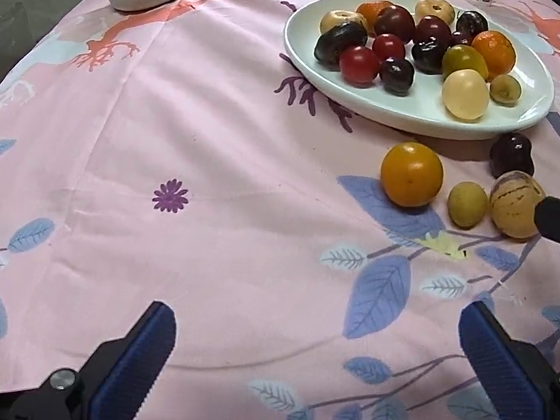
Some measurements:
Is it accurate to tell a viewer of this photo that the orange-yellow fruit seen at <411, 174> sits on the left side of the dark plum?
yes

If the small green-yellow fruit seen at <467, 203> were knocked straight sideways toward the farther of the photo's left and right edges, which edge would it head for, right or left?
left

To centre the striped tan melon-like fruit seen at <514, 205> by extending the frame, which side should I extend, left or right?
right

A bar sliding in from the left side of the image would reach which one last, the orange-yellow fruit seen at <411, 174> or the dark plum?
the dark plum

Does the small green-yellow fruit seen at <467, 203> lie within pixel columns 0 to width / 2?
no

